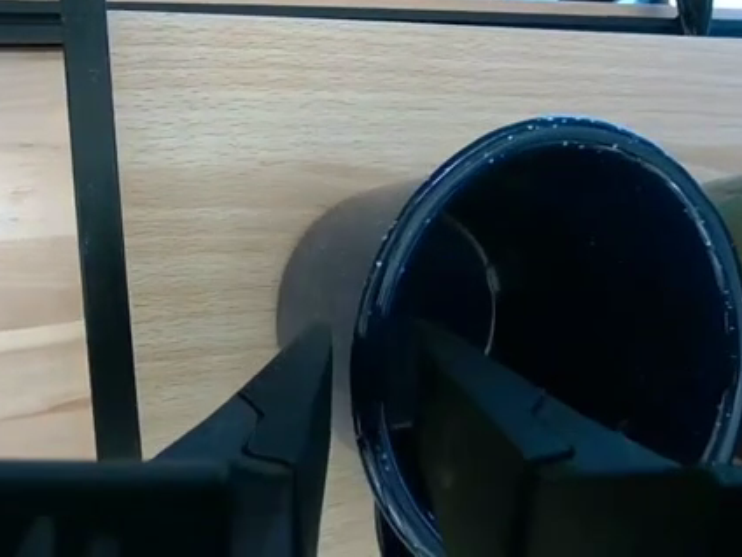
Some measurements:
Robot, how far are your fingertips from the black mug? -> about 8.6 cm
